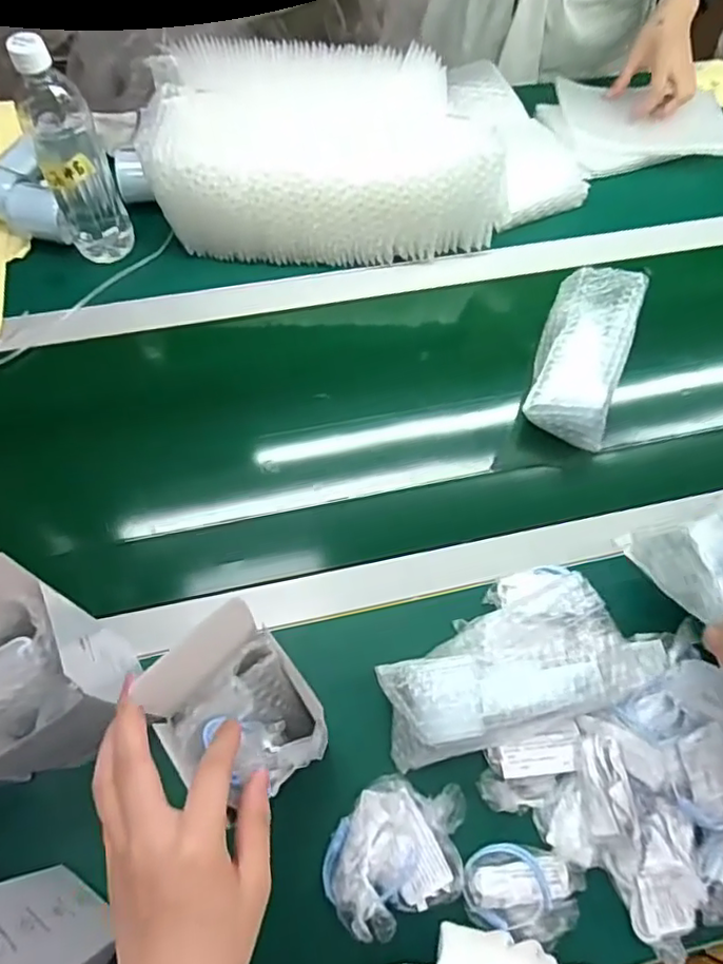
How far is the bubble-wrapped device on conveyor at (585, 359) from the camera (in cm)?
64.0
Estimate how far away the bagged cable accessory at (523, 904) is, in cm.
46.3
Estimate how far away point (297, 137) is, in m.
0.645
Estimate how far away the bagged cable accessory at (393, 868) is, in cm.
46.1
